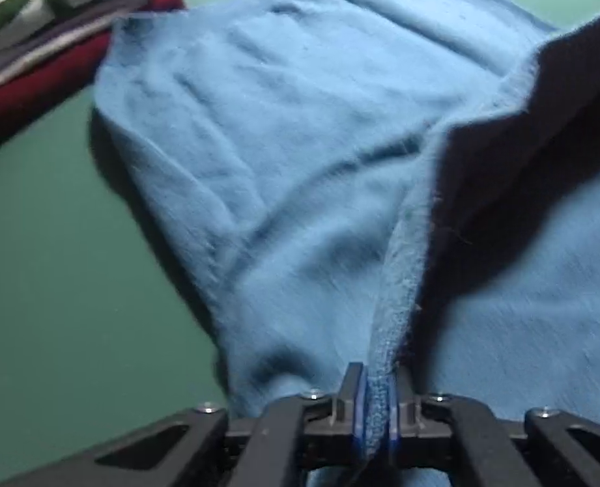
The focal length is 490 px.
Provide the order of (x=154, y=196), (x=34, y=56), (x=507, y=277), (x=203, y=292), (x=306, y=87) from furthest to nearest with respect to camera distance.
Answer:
(x=34, y=56), (x=306, y=87), (x=154, y=196), (x=203, y=292), (x=507, y=277)

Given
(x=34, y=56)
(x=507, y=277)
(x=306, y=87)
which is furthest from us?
(x=34, y=56)

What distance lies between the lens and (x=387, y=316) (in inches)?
6.18

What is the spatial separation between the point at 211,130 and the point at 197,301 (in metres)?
0.13

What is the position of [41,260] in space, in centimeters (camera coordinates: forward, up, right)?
(31.2, -1.1, -18.7)

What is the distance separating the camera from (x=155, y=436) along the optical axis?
0.285ft

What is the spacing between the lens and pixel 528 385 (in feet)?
0.60

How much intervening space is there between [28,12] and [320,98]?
0.31m

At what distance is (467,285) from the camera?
0.22m

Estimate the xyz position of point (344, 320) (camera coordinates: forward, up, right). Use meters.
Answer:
(0.223, -0.036, 0.021)

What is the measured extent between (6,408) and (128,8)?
1.239 feet

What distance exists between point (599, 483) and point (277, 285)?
0.636 ft

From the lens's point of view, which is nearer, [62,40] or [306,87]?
[306,87]

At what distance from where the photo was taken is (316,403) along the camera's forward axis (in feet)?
0.35

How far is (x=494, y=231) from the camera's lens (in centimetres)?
23.4

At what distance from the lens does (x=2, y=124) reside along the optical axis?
1.363 ft

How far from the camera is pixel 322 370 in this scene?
0.21 meters

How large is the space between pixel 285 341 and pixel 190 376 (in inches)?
2.13

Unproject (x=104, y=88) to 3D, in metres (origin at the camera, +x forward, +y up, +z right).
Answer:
(0.405, 0.140, -0.184)

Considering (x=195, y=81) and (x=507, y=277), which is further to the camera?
(x=195, y=81)

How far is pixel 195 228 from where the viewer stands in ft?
0.91

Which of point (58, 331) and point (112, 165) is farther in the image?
point (112, 165)

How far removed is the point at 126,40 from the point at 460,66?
0.31 metres
